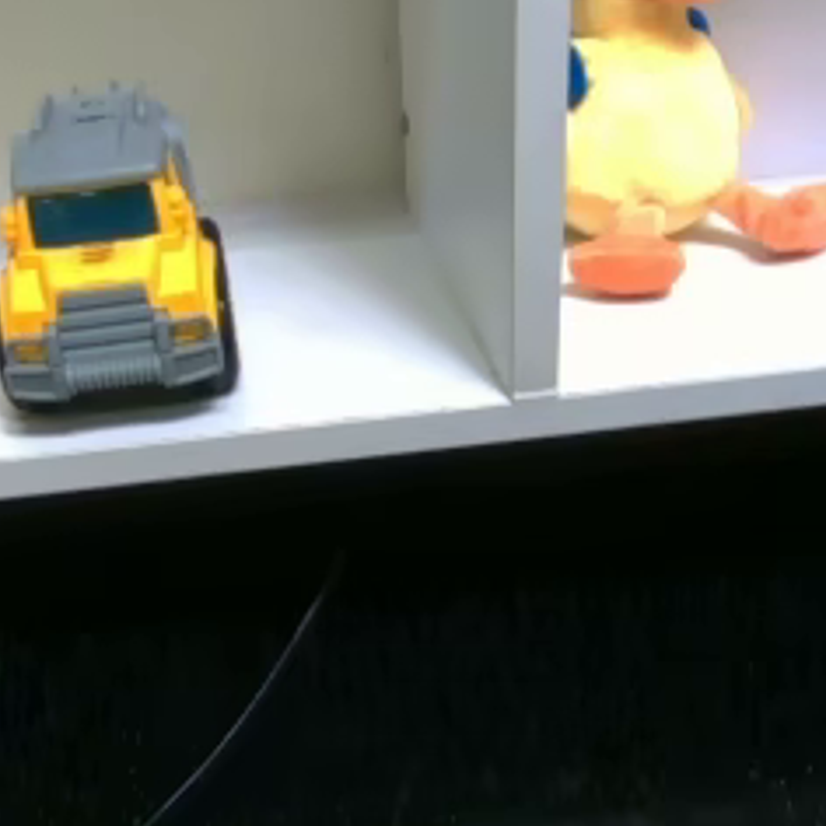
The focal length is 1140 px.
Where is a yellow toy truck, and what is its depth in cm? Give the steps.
Pixel: (113, 323)
Edge pixels: (13, 256), (218, 236)
Apparent size = √((218 − 13)² + (256 − 236)²) = 206 px
Physical size ≈ 5.3 cm
Distance from the camera = focal length × physical size / apparent size = 1140 × 5.3 / 206 = 29.3 cm
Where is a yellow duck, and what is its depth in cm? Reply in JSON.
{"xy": [659, 103], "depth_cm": 34.1}
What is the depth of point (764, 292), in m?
0.333
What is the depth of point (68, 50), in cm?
42.2
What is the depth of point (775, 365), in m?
0.298
